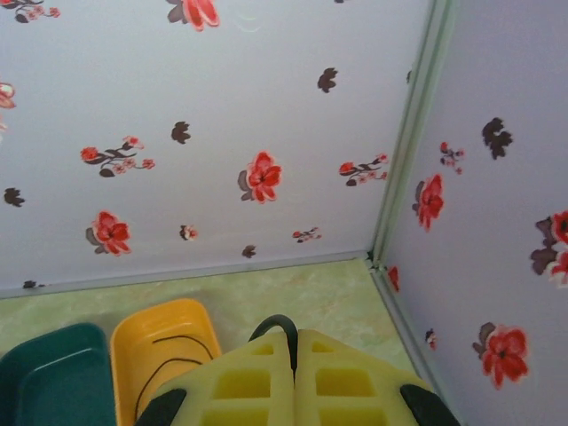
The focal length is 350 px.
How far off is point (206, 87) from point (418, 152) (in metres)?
0.403

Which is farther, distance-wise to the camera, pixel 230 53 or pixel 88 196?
pixel 88 196

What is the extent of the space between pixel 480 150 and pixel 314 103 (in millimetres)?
278

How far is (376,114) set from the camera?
2.113 feet

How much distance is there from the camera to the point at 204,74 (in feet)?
1.810

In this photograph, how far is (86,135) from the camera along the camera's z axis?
1.897ft

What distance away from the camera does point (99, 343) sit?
1.989 feet

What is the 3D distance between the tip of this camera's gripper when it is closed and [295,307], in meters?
0.640

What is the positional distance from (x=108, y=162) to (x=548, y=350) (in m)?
0.718

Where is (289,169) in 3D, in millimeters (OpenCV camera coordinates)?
(7, -87, 688)

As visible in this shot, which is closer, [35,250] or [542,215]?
[542,215]

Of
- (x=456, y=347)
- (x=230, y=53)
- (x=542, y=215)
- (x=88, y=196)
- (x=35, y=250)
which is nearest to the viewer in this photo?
(x=542, y=215)

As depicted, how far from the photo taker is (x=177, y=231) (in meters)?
0.733

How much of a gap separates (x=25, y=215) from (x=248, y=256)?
0.449 m

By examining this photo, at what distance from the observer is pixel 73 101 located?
0.543 meters

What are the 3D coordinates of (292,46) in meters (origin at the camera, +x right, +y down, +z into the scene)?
(0.009, -0.265, 0.546)

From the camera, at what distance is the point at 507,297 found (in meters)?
0.479

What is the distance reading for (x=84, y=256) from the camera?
73.4 centimetres

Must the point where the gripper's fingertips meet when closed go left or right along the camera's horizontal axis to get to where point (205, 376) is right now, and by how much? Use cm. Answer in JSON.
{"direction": "left", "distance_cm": 1.8}

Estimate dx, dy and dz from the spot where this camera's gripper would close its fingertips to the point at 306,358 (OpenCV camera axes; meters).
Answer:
(0.003, -0.005, -0.018)

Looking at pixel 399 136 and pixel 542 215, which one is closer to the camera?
pixel 542 215

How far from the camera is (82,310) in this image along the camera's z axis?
69.5 centimetres

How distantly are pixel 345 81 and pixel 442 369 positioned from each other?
1.831 feet

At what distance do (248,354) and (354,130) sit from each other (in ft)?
2.053

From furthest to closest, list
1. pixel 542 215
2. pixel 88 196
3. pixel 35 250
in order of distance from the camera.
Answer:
pixel 35 250 → pixel 88 196 → pixel 542 215

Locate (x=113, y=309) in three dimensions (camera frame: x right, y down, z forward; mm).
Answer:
(-353, 195, 698)

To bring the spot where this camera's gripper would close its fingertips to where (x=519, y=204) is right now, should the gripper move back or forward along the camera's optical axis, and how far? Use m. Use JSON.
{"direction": "forward", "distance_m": 0.350}
